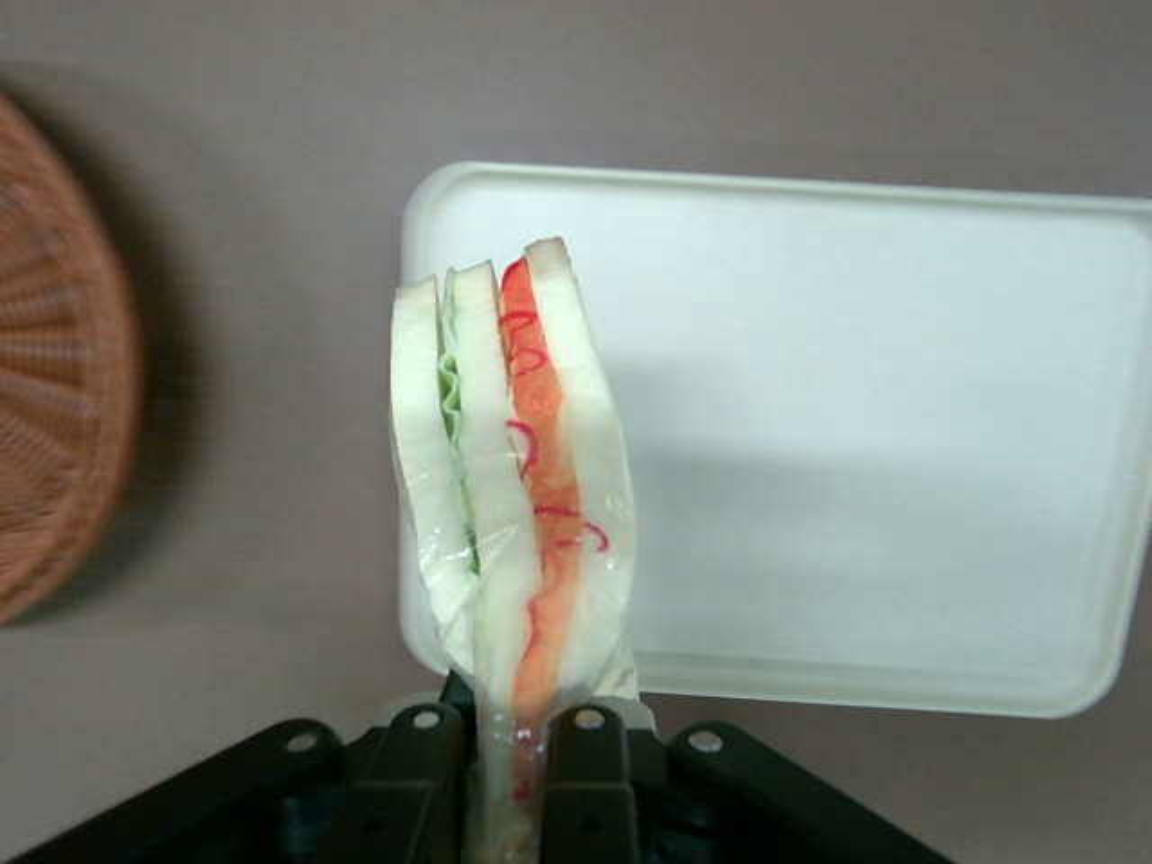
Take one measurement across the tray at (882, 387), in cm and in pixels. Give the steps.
Real span ≈ 26.8 cm
Opposite edges: (758, 697), (788, 181)
Apparent span = √((788 − 758)² + (697 − 181)²) = 517 px
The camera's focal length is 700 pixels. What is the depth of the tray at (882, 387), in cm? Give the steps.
Depth = focal length × real span / apparent span = 700 × 26.8 / 517 = 36.3 cm
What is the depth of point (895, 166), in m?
0.330
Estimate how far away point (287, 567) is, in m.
0.377
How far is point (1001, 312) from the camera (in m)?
0.340
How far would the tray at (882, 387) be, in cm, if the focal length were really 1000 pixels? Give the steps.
Depth = focal length × real span / apparent span = 1000 × 26.8 / 517 = 51.8 cm
